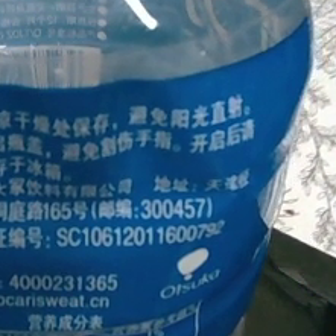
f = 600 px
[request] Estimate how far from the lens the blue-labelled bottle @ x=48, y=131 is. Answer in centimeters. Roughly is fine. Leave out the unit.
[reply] 5
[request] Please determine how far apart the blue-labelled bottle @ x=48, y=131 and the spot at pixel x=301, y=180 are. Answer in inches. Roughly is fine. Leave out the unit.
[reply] 12
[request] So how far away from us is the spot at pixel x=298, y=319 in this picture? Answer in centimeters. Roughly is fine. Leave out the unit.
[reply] 8
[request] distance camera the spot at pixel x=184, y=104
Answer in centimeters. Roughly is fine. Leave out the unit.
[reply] 6
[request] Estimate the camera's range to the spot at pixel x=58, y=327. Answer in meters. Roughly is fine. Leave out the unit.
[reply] 0.06
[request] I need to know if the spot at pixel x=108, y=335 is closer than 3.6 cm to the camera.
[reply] No
